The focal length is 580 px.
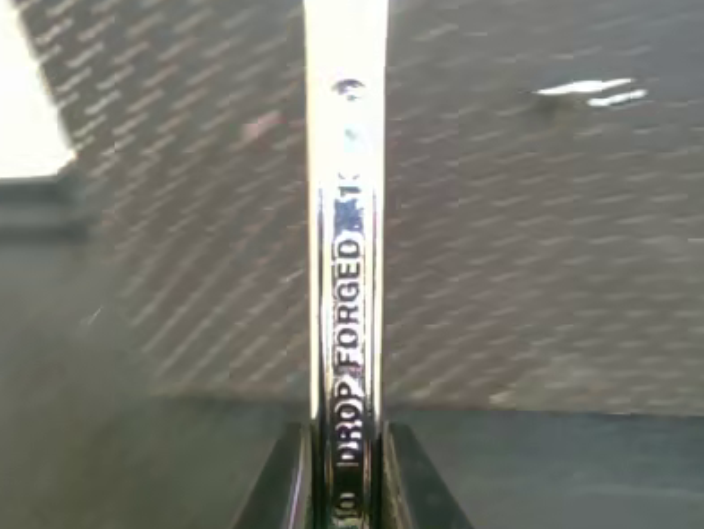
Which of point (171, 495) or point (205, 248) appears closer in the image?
point (205, 248)

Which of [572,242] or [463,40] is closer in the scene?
[463,40]

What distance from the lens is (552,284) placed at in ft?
1.11

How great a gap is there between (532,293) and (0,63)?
1.593ft

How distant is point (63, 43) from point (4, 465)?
12.74 inches

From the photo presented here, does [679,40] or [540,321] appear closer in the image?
[679,40]

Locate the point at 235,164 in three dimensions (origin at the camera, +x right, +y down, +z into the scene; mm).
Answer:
(-64, -56, 318)

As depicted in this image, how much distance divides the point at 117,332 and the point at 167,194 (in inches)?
8.38

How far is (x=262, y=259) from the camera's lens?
35.7 centimetres

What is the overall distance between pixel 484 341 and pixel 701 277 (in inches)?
4.94

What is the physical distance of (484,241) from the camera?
1.073 ft

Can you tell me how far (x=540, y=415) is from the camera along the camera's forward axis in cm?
40.5

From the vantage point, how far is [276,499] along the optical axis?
2.96 inches

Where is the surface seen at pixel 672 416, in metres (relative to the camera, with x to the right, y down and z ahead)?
(0.211, 0.100, 0.391)

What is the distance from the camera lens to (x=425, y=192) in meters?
0.31

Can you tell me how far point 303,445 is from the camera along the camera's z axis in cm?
9.2

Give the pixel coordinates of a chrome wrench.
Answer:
(344, 192)

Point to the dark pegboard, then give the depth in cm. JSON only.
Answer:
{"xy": [633, 230], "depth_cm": 31.0}

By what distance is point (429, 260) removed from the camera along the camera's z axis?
0.34 meters
